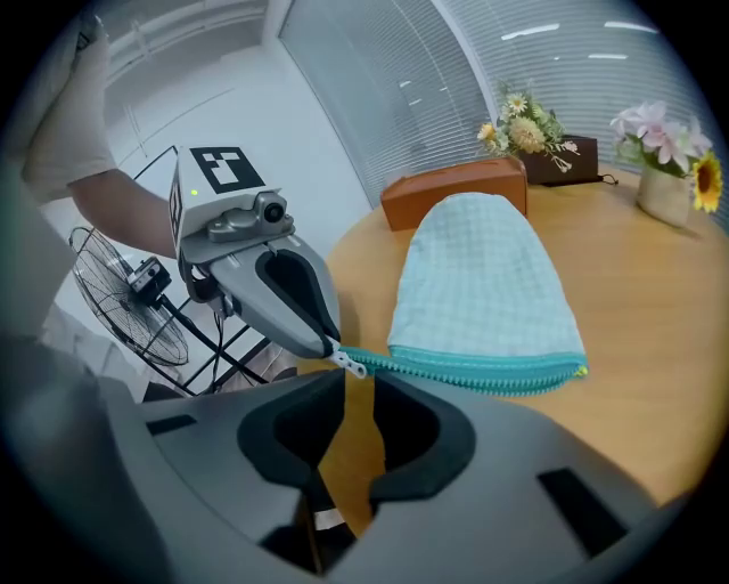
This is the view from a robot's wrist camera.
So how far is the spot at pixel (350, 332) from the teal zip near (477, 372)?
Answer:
130 millimetres.
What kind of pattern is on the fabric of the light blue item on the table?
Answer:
It has a pale blue and white checked pattern.
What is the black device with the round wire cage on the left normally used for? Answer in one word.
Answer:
Cooling
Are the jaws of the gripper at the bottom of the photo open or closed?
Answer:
Slightly open
